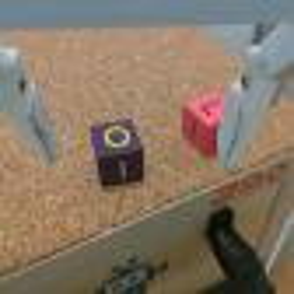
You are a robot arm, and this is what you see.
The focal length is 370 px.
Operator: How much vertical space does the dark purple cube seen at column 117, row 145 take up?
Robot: 35 millimetres
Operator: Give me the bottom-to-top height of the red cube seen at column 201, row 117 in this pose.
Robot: 36 millimetres
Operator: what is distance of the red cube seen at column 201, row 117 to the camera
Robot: 297 millimetres
